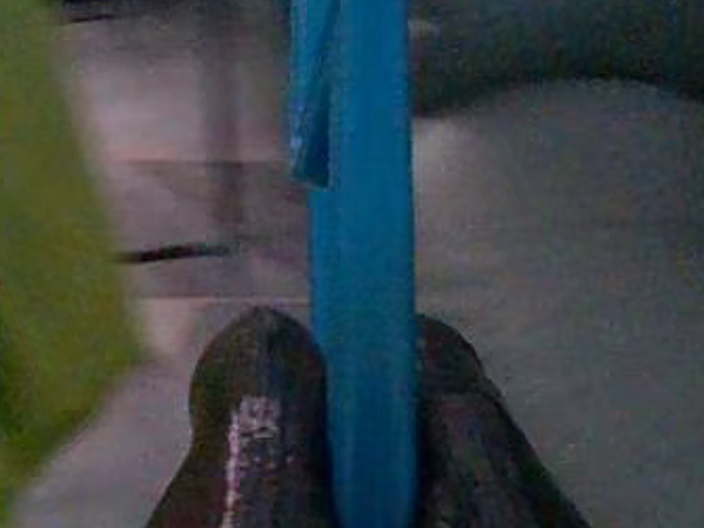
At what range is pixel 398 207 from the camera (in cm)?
7.6

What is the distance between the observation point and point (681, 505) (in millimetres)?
389

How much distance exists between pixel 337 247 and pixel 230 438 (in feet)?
0.06

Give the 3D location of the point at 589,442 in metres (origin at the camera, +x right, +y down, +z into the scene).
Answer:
(0.116, 0.088, 0.425)

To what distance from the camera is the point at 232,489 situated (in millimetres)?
62

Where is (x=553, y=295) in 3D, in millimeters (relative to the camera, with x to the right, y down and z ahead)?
(110, 18, 477)

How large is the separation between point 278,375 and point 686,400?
39.0cm

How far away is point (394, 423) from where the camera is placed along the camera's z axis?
69mm

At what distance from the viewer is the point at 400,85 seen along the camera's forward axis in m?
0.08

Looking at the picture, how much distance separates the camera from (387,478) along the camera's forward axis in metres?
0.07

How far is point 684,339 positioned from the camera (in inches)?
17.50

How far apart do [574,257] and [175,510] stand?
0.45m

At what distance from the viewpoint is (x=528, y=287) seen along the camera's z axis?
486 mm

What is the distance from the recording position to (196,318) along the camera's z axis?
0.95 meters

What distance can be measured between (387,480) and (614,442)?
1.241 ft

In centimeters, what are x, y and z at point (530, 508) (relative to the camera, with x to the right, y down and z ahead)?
(1.3, 1.8, 6.4)
